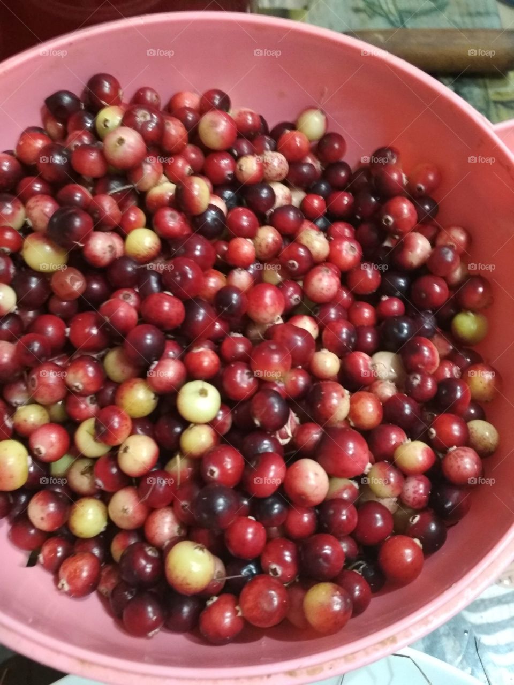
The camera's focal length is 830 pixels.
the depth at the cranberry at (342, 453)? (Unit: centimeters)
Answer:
~23.3 cm
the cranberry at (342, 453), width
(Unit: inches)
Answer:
~0.6 in
